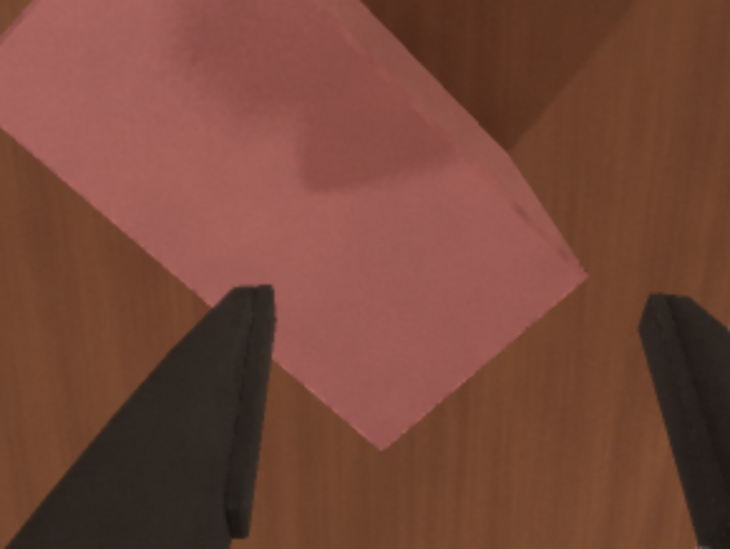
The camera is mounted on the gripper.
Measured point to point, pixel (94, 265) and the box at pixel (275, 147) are 8 cm apart.
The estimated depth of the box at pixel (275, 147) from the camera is 11 cm.
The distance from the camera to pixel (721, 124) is 17 cm.
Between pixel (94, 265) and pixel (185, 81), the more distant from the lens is pixel (94, 265).
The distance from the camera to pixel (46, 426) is 19 cm.
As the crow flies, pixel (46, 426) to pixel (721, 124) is 16 cm.
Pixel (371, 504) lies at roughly 20 cm from the camera.
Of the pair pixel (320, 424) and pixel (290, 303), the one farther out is pixel (320, 424).
